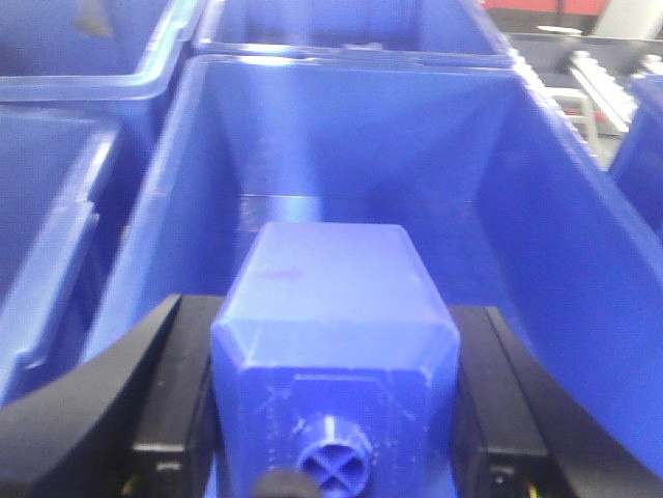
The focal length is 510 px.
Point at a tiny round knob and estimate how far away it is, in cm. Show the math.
Pixel: (334, 463)
Endpoints: (300, 454), (370, 460)
Apparent span = √((370 − 300)² + (460 − 454)²) = 70 px
Actual span ≈ 1.1 cm
Depth = focal length × actual span / apparent span = 510 × 1.1 / 70 = 8.0 cm
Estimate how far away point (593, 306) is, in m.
0.374
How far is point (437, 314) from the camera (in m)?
0.089
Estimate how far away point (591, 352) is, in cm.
37.3
